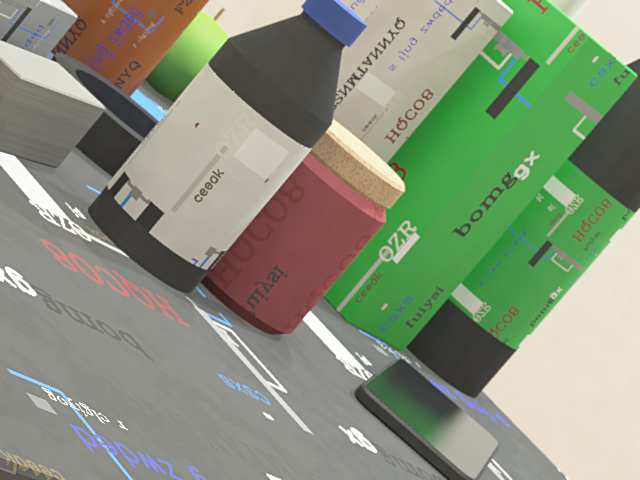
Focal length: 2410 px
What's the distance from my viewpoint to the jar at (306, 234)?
117 centimetres.
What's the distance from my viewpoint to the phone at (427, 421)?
126 centimetres.
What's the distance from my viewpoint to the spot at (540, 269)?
145 centimetres.
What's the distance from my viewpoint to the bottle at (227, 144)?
111 centimetres.
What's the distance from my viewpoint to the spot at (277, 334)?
120 centimetres.
